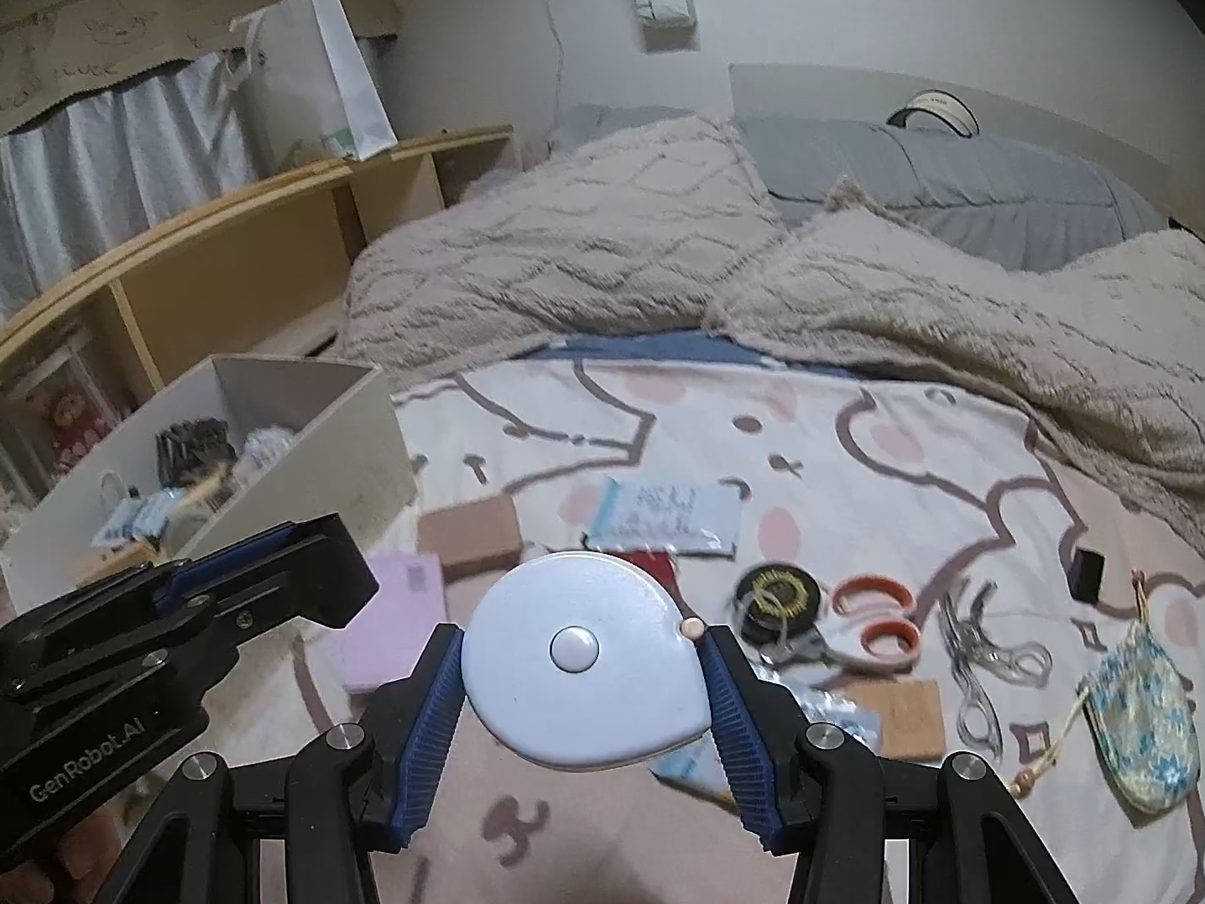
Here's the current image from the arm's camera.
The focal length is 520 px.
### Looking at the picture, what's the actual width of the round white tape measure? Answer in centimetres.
roughly 4.9cm

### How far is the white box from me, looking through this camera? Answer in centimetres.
roughly 32.9cm

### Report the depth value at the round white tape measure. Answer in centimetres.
roughly 10.7cm

